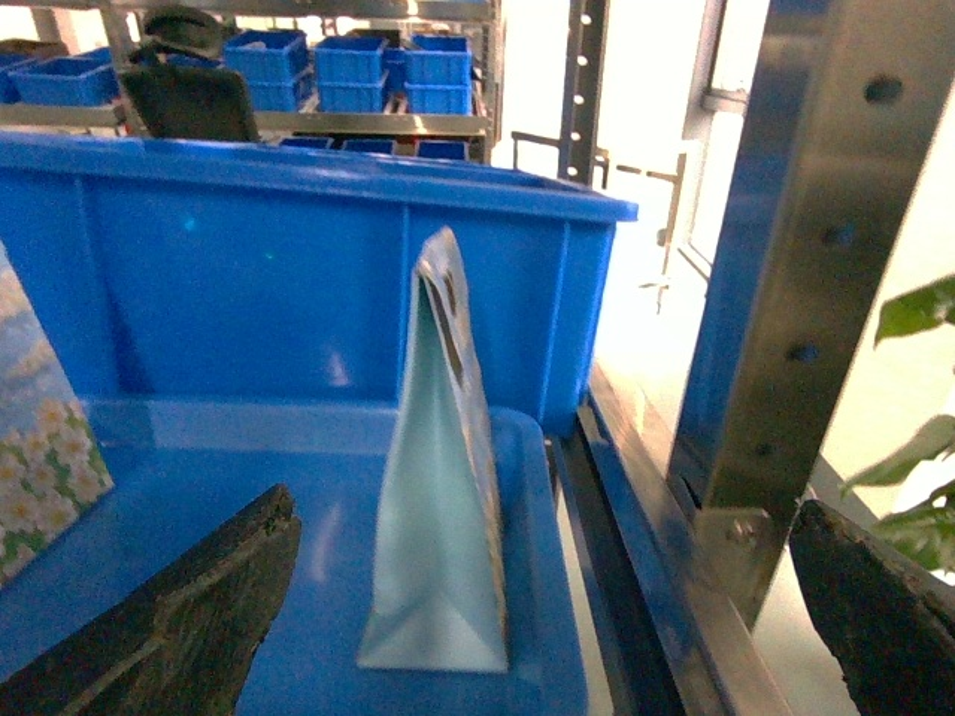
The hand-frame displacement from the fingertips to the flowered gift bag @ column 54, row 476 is 23.0 cm to the left, 12.4 cm down and 15.0 cm forward.
